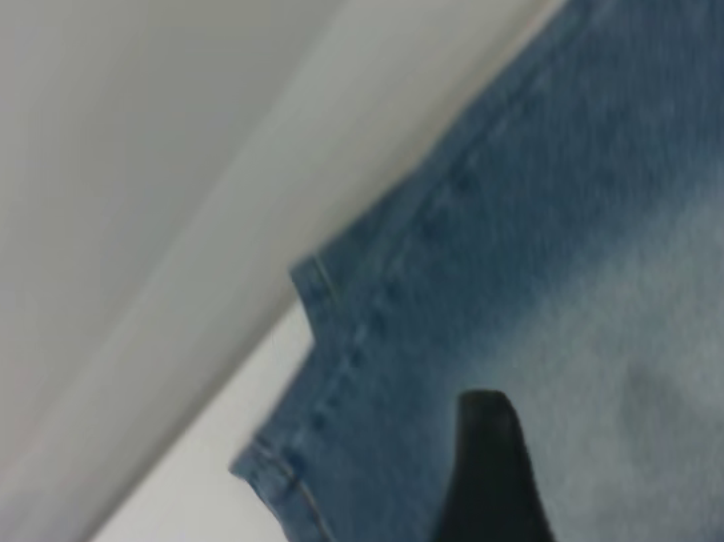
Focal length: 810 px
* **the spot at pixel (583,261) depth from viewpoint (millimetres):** 307
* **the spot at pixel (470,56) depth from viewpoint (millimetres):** 340
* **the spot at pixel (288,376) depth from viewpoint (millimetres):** 376
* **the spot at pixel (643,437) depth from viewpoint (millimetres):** 292
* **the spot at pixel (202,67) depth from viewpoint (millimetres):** 342
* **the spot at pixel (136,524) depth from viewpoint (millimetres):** 413
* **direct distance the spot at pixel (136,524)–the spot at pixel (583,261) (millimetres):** 258
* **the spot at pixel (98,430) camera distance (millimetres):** 438
